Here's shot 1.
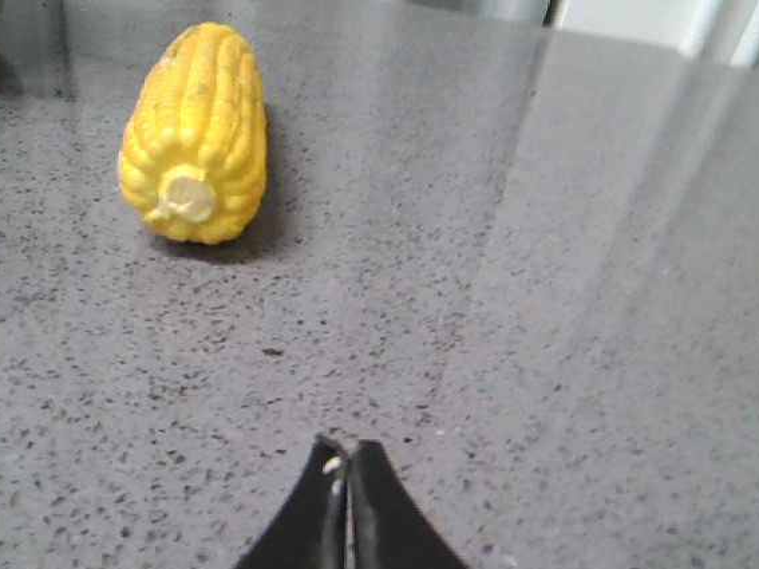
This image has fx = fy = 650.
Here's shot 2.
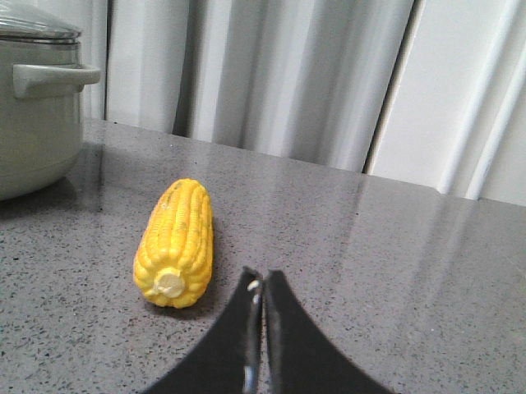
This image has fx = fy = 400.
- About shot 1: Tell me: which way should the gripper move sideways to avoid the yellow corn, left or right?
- right
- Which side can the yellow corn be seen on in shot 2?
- left
